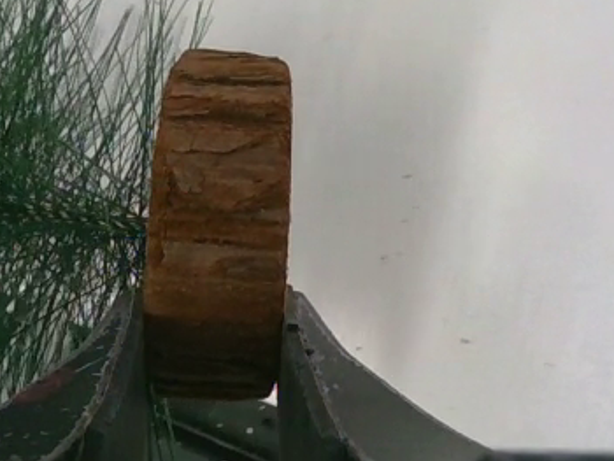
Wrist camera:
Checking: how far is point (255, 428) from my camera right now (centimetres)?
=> The camera sees point (255, 428) at a depth of 26.9 cm.
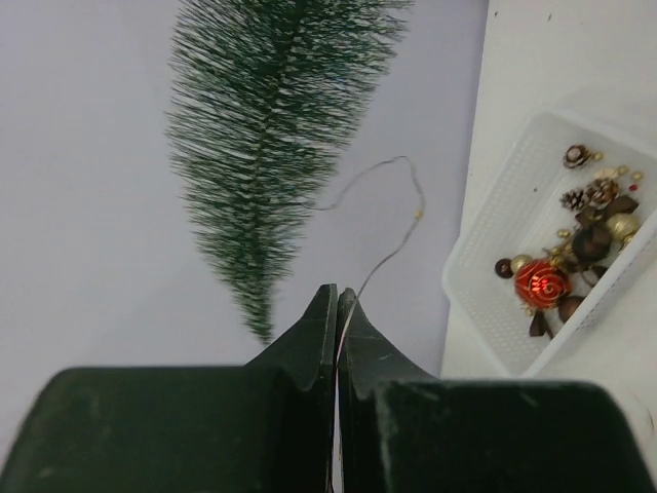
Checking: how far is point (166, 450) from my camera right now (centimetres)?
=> The camera sees point (166, 450) at a depth of 3.0 cm.
